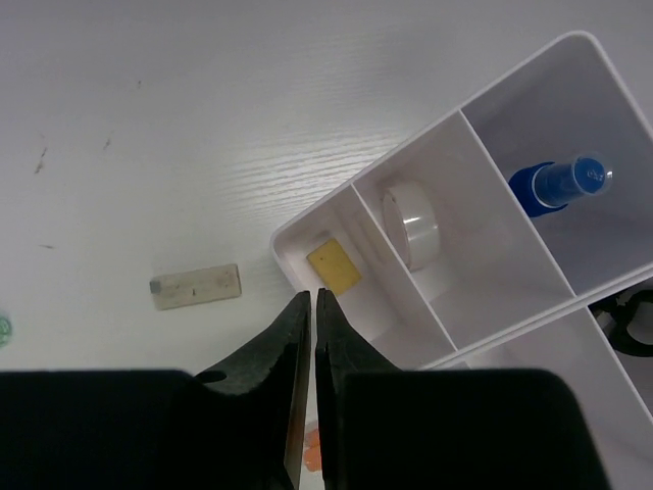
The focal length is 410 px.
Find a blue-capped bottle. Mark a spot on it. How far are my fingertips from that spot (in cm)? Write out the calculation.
Where the fingertips would meet: at (314, 300), depth: about 14.9 cm
Blue-capped bottle: at (547, 186), depth: about 16.4 cm
Forward = object depth - fingertip depth = 16.4 - 14.9 = 1.5 cm
Right of the fingertips: about 9.5 cm
Down from the fingertips: about -4.5 cm
Straight-line distance = sqrt(forward^2 + right^2 + down^2) = sqrt(1.5^2 + 9.5^2 + (-4.5)^2) = 10.6 cm
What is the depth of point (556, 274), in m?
0.168
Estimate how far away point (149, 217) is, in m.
0.261
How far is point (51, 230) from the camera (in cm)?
25.5
